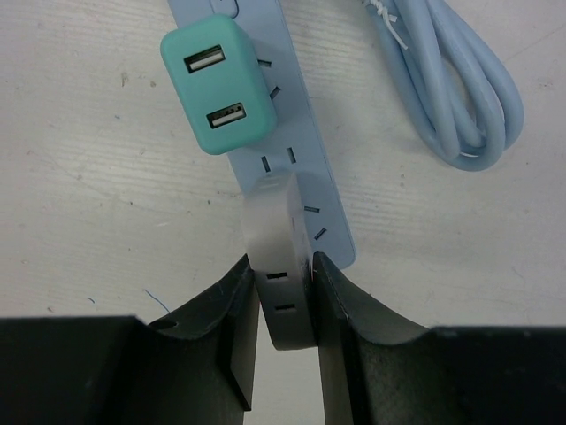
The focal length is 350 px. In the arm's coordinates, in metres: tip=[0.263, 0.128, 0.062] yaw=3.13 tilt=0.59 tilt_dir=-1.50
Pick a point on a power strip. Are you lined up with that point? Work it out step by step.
Power strip: pixel (294, 150)
Where the gripper would land: (286, 259)
Error right in the image ≈ 0.002 m
Error up in the image ≈ 0.043 m
Image right, in the arm's axes = (cos(yaw), sin(yaw)) = (cos(3.13), sin(3.13)) = (-1.000, 0.012)
Image up, in the arm's axes = (-sin(yaw), cos(yaw)) = (-0.012, -1.000)
Move = error right × image right + error up × image up = 0.002 × (-1.000, 0.012) + 0.043 × (-0.012, -1.000) = (-0.003, -0.043) m
New position = tip + move = (0.263, 0.128) + (-0.003, -0.043) = (0.260, 0.085) m
Length of the move = √((-0.003)² + (-0.043)²) = 0.043 m
Lined up (within 0.02 m)? 0.043 ≥ 0.02, so no
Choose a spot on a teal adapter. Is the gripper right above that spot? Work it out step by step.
Teal adapter: pixel (209, 55)
Where the gripper would land: (286, 259)
Error right in the image ≈ -0.023 m
Error up in the image ≈ 0.078 m
Image right, in the arm's axes = (cos(yaw), sin(yaw)) = (cos(3.13), sin(3.13)) = (-1.000, 0.012)
Image up, in the arm's axes = (-sin(yaw), cos(yaw)) = (-0.012, -1.000)
Move = error right × image right + error up × image up = -0.023 × (-1.000, 0.012) + 0.078 × (-0.012, -1.000) = (0.022, -0.078) m
New position = tip + move = (0.263, 0.128) + (0.022, -0.078) = (0.285, 0.050) m
Length of the move = √(0.022² + (-0.078)²) = 0.081 m
Lined up (within 0.02 m)? 0.081 ≥ 0.02, so no
